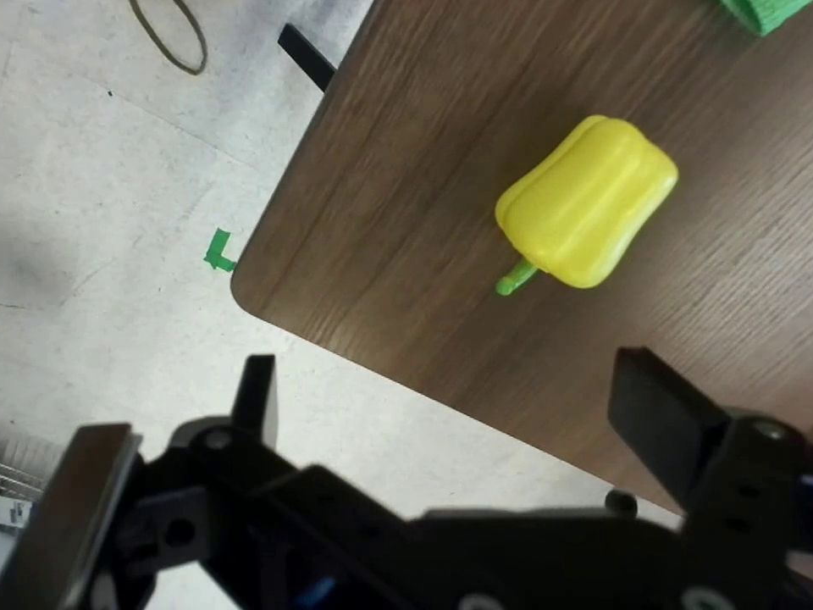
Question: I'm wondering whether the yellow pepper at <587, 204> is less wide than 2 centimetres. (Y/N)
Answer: N

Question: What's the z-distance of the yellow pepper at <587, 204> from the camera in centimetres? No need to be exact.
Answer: 22 centimetres

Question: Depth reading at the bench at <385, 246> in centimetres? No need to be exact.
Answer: 28 centimetres

